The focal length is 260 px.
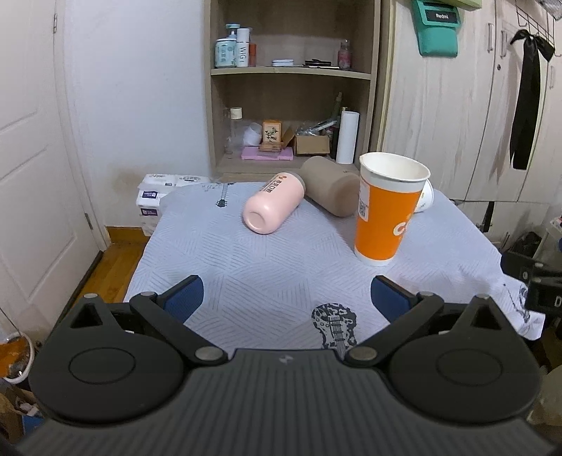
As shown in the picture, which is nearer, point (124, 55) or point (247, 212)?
point (247, 212)

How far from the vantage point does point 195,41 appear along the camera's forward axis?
85.3 centimetres

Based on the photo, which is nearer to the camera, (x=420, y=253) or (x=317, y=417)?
(x=317, y=417)

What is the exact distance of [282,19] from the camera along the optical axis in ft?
2.52

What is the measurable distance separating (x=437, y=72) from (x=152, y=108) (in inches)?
43.92

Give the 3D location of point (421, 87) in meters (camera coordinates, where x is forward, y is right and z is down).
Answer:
(0.601, 0.386, -0.366)

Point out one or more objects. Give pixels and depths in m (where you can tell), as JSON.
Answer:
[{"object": "orange paper cup", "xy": [386, 210], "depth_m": 0.283}, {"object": "grey-blue tablecloth", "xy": [281, 267], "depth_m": 0.332}, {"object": "tan cup", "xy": [332, 184], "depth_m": 0.407}, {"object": "white door", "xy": [32, 175]}, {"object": "pink bottle", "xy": [272, 207], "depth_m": 0.364}]

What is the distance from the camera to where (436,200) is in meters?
0.51

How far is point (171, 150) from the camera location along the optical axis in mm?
1118

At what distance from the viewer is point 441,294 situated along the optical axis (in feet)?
0.95

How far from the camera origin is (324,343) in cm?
23.7

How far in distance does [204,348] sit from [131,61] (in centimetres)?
127.2

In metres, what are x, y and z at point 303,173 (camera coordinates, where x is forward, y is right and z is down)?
(0.450, 0.033, -0.076)

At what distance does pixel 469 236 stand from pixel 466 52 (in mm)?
579

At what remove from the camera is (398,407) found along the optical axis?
40 millimetres

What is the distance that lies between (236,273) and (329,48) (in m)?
0.91

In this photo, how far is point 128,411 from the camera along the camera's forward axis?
0.116 ft

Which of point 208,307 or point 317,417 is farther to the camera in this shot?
point 208,307
